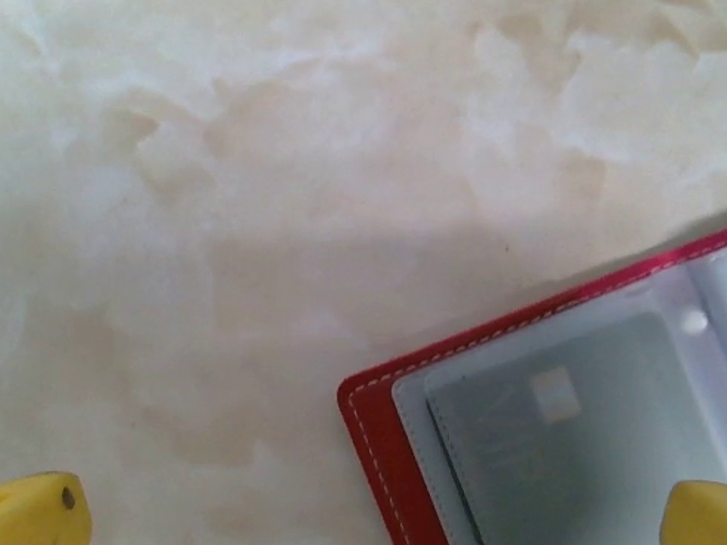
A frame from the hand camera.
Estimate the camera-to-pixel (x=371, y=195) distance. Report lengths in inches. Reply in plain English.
Pixel (x=371, y=195) has a depth from the camera of 5.4 inches.
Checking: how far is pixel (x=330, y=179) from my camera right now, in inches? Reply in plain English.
The camera is separated from pixel (x=330, y=179) by 5.5 inches.
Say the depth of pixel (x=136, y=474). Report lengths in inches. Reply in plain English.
The depth of pixel (x=136, y=474) is 5.3 inches.
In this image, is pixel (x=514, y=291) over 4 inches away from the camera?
yes
